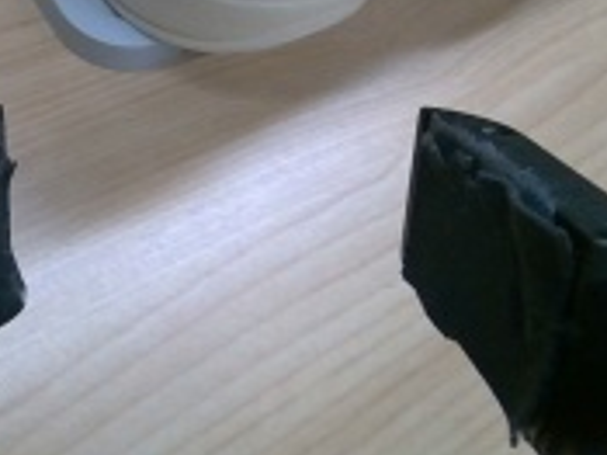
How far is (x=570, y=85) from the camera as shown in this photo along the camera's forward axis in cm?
26.7

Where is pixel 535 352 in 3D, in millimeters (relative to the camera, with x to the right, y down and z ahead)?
(23, 12, 86)

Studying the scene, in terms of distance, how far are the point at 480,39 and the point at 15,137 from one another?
0.156 meters

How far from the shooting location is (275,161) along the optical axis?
0.217 meters

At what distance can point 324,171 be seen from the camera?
0.221 metres

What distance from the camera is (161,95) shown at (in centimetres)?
21.1

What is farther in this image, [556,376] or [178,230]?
[178,230]

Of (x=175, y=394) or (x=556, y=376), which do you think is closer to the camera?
(x=556, y=376)

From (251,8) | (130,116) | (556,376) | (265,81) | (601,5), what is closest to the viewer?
(556,376)

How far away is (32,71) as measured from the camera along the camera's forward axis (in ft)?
0.655

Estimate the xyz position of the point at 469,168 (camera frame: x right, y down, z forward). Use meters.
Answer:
(0.019, -0.007, 0.096)

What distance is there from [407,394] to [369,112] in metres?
0.082

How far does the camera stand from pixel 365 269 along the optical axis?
21.5cm

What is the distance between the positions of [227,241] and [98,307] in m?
0.039

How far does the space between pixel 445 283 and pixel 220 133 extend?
0.405 feet

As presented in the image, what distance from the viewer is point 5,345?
0.172 metres

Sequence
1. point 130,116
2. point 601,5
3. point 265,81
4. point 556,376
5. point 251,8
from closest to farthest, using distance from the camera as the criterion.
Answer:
1. point 556,376
2. point 251,8
3. point 130,116
4. point 265,81
5. point 601,5

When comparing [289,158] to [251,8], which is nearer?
[251,8]

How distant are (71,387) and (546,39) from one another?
194 millimetres

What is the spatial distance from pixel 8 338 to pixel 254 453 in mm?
65

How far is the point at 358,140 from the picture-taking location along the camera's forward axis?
23.0cm

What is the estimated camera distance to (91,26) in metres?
0.198

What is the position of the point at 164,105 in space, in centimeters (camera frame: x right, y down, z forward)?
(-3.9, -3.4, 21.0)
